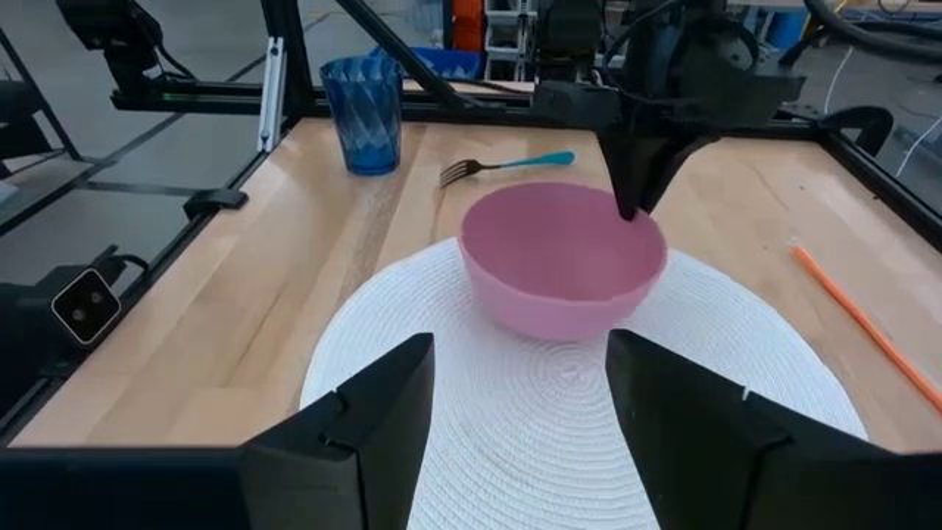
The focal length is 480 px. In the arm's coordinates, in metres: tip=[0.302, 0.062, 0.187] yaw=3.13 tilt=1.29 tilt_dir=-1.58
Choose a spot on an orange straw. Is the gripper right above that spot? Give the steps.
Orange straw: pixel (869, 331)
Going straight down, the gripper lands: below the picture
Gap right in the picture ≈ 0.298 m
Gap up in the picture ≈ 0.191 m
Picture right, in the arm's axes = (cos(yaw), sin(yaw)) = (cos(3.13), sin(3.13)) = (-1.000, 0.012)
Picture up, in the arm's axes = (-sin(yaw), cos(yaw)) = (-0.012, -1.000)
Move = gap right · picture right + gap up · picture up = 0.298 · (-1.000, 0.012) + 0.191 · (-0.012, -1.000) = (-0.300, -0.187) m
New position = tip + move = (0.302, 0.062) + (-0.300, -0.187) = (0.002, -0.125) m
Distance to move = √((-0.300)² + (-0.187)²) = 0.354 m
Lined up (within 0.02 m)? 0.354 ≥ 0.02, so no
